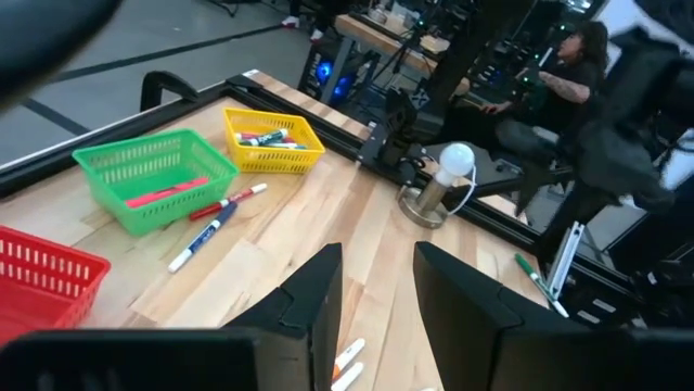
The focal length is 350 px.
Is the gap between the camera and the small round metal stand at (440, 186) smaller than 2 m? True or false? True
Of the point at (357, 135) and the point at (415, 122), which lies nearer to the camera? The point at (415, 122)
Please give distance of the point at (184, 111) from the small round metal stand at (440, 186). No need to be exact. 0.47 m
Checking: how far is the point at (548, 202) from my camera right now? No need to be exact. 2.42 m
please estimate depth for the point at (106, 45)
No need to be exact. 2.42 m
Give me the depth of the point at (119, 207). No need to be exact. 0.37 m
Can you measure the point at (189, 149) to the point at (415, 122)? No need to be exact. 0.38 m
